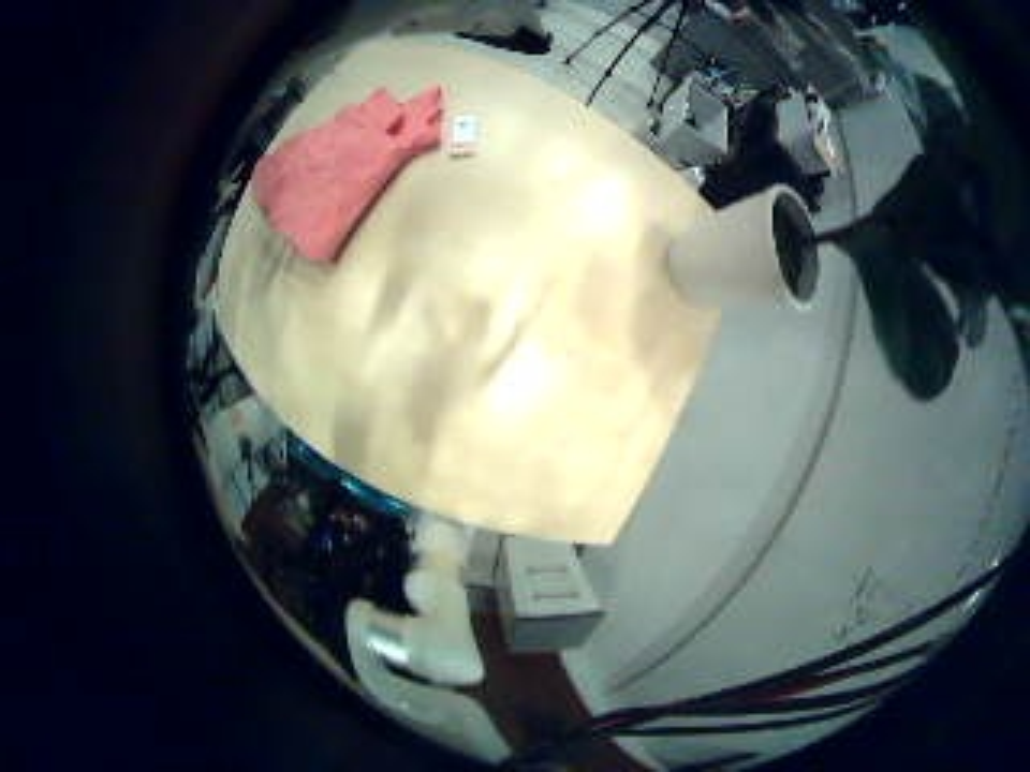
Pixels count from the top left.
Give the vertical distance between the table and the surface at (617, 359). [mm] 0 millimetres
